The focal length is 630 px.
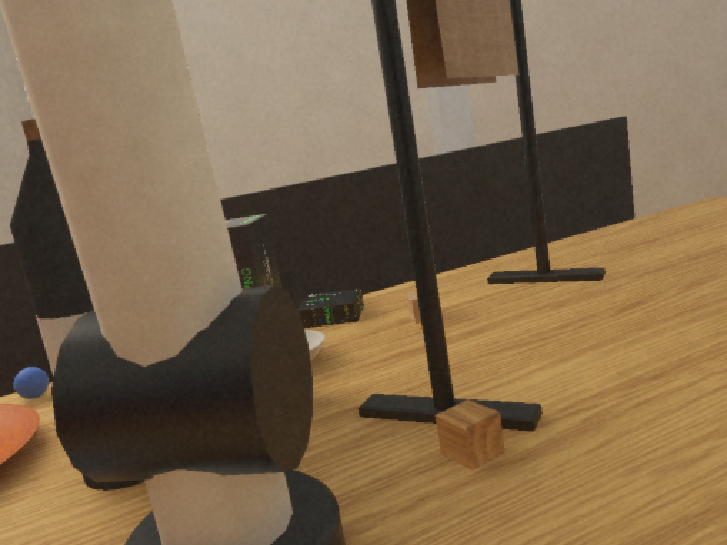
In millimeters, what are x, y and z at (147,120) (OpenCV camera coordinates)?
(-103, -73, 299)

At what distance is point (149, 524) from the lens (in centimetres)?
40.9

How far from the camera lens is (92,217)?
1.007 feet

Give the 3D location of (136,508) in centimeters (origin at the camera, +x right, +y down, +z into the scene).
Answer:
(-18.0, 18.7, 49.7)

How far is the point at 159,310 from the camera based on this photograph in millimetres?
318

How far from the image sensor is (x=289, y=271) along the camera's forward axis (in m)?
1.179

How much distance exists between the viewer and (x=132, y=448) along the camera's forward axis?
0.332 meters

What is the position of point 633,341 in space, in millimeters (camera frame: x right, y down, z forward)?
(276, 71, 657)

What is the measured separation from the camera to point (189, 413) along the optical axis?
31.9 cm

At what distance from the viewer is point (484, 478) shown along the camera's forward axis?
0.461 meters

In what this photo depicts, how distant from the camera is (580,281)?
0.888m

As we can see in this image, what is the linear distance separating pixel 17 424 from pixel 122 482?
0.220 meters

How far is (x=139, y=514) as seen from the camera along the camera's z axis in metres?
0.488

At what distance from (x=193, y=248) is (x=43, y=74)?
0.349 feet

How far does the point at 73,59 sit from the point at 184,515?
9.61 inches

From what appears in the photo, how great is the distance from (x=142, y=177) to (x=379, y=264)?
962mm

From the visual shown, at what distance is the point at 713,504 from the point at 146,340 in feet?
1.152
